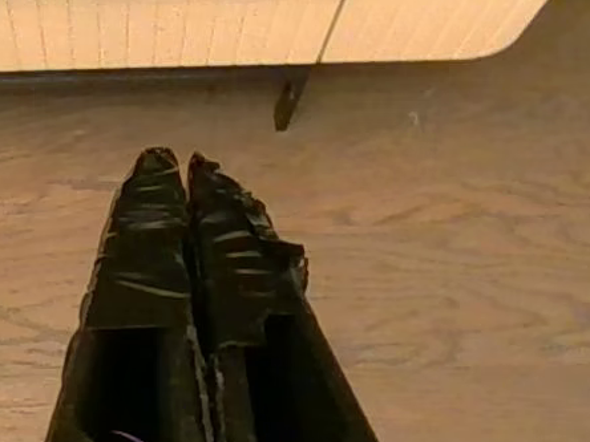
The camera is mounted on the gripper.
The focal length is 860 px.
I'm trying to figure out if the spot at pixel <405, 88> or the spot at pixel <182, 25> is closer to the camera. Which?
=> The spot at pixel <182, 25> sits closer.
Let me know the depth of the spot at pixel <71, 211>.
=> It's roughly 0.747 metres from the lens.
How far is the spot at pixel <231, 134> from me, looking through this camera?
=> Estimated at 0.805 metres.
How far from the spot at pixel <405, 88> is the spot at pixel <324, 230>?
=> About 0.169 metres apart.
Kindly provide the distance between the spot at pixel <71, 211> and the spot at pixel <182, 25>.
=> 0.214 metres
Along the viewing direction, how far away is the spot at pixel <513, 255>?
=> The spot at pixel <513, 255> sits about 0.808 metres away.
Distance, the spot at pixel <231, 134> to the spot at pixel <513, 255>?
=> ~0.268 metres
